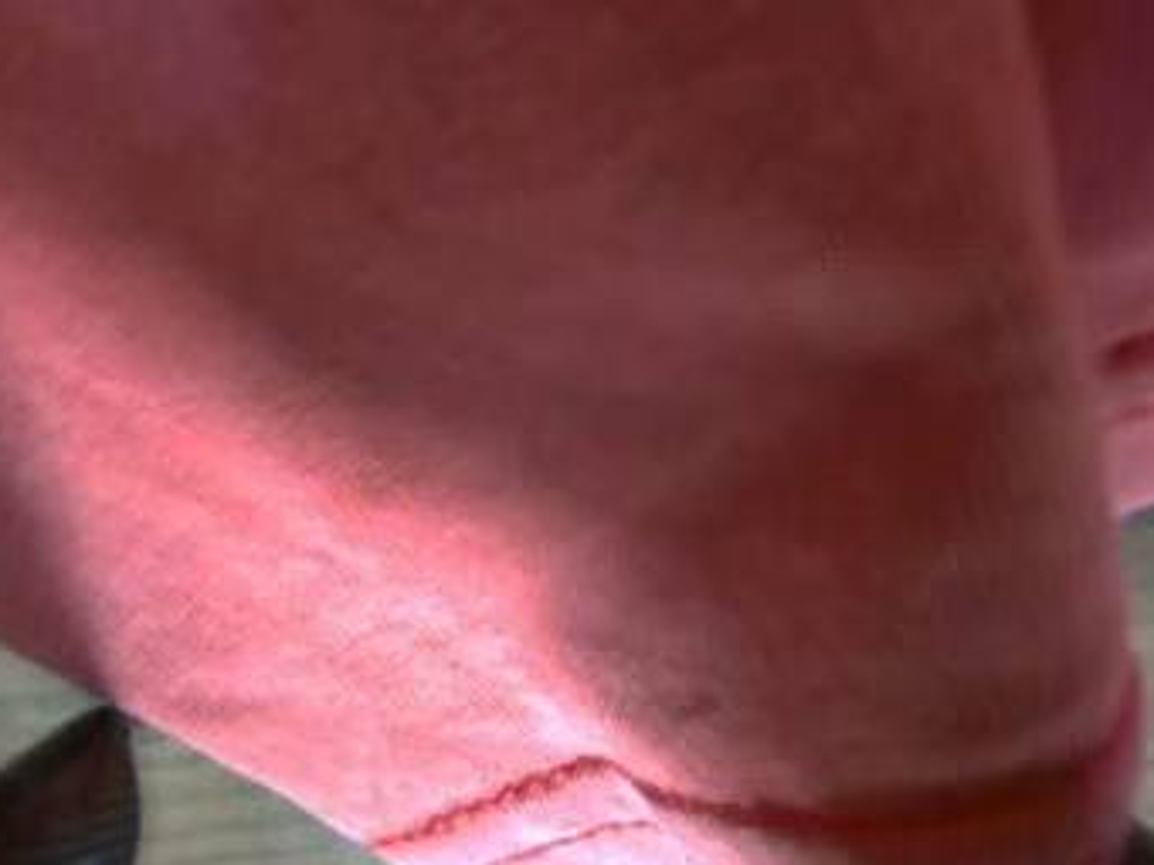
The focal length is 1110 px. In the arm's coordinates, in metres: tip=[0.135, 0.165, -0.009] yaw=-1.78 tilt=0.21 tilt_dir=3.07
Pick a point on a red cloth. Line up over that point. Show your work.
Red cloth: pixel (436, 245)
Where the gripper would land: (510, 792)
Error right in the picture ≈ -0.004 m
Error up in the picture ≈ 0.053 m
Picture right, in the arm's axes = (cos(yaw), sin(yaw)) = (cos(-1.78), sin(-1.78)) = (-0.208, -0.978)
Picture up, in the arm's axes = (-sin(yaw), cos(yaw)) = (0.978, -0.208)
Move = error right · picture right + error up · picture up = -0.004 · (-0.208, -0.978) + 0.053 · (0.978, -0.208) = (0.053, -0.007) m
New position = tip + move = (0.135, 0.165) + (0.053, -0.007) = (0.188, 0.158) m
Length of the move = √(0.053² + (-0.007)²) = 0.053 m
Lined up before moving (within 0.02 m)? 0.053 ≥ 0.02, so no
